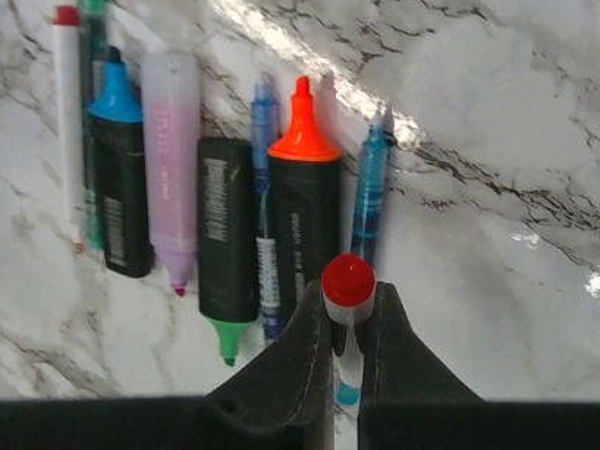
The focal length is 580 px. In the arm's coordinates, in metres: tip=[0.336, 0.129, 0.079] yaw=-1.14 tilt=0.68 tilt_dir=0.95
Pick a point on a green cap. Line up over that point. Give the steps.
Green cap: pixel (228, 330)
Where the gripper would land: (430, 226)
Gap right in the picture: about -0.084 m
Gap up in the picture: about -0.052 m
Picture right, in the arm's axes = (cos(yaw), sin(yaw)) = (cos(-1.14), sin(-1.14)) = (0.418, -0.909)
Picture up, in the arm's axes = (-sin(yaw), cos(yaw)) = (0.909, 0.418)
Move = gap right * picture right + gap up * picture up = -0.084 * (0.418, -0.909) + (-0.052) * (0.909, 0.418) = (-0.082, 0.055) m
New position = tip + move = (0.336, 0.129) + (-0.082, 0.055) = (0.254, 0.184) m
Length of the move = sqrt((-0.082)^2 + 0.055^2) = 0.099 m
Lined up already (within 0.02 m)? 0.099 >= 0.02, so no
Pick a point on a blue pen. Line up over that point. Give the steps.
Blue pen: pixel (264, 107)
Where the gripper would land: (430, 226)
Gap right in the picture: about -0.060 m
Gap up in the picture: about 0.042 m
Picture right, in the arm's axes = (cos(yaw), sin(yaw)) = (cos(-1.14), sin(-1.14)) = (0.418, -0.909)
Picture up, in the arm's axes = (-sin(yaw), cos(yaw)) = (0.909, 0.418)
Move = gap right * picture right + gap up * picture up = -0.060 * (0.418, -0.909) + 0.042 * (0.909, 0.418) = (0.013, 0.072) m
New position = tip + move = (0.336, 0.129) + (0.013, 0.072) = (0.349, 0.201) m
Length of the move = sqrt(0.013^2 + 0.072^2) = 0.073 m
Lined up already (within 0.02 m)? 0.073 >= 0.02, so no
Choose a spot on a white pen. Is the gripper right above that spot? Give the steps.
White pen: pixel (65, 37)
Where the gripper would land: (430, 226)
Gap right in the picture: about -0.149 m
Gap up in the picture: about 0.068 m
Picture right, in the arm's axes = (cos(yaw), sin(yaw)) = (cos(-1.14), sin(-1.14)) = (0.418, -0.909)
Picture up, in the arm's axes = (-sin(yaw), cos(yaw)) = (0.909, 0.418)
Move = gap right * picture right + gap up * picture up = -0.149 * (0.418, -0.909) + 0.068 * (0.909, 0.418) = (0.000, 0.164) m
New position = tip + move = (0.336, 0.129) + (0.000, 0.164) = (0.336, 0.293) m
Length of the move = sqrt(0.000^2 + 0.164^2) = 0.164 m
Lined up (within 0.02 m)? 0.164 >= 0.02, so no
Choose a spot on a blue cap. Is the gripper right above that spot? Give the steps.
Blue cap: pixel (118, 106)
Where the gripper would land: (430, 226)
Gap right in the picture: about -0.124 m
Gap up in the picture: about 0.042 m
Picture right, in the arm's axes = (cos(yaw), sin(yaw)) = (cos(-1.14), sin(-1.14)) = (0.418, -0.909)
Picture up, in the arm's axes = (-sin(yaw), cos(yaw)) = (0.909, 0.418)
Move = gap right * picture right + gap up * picture up = -0.124 * (0.418, -0.909) + 0.042 * (0.909, 0.418) = (-0.014, 0.130) m
New position = tip + move = (0.336, 0.129) + (-0.014, 0.130) = (0.322, 0.259) m
Length of the move = sqrt((-0.014)^2 + 0.130^2) = 0.131 m
Lined up (within 0.02 m)? 0.131 >= 0.02, so no
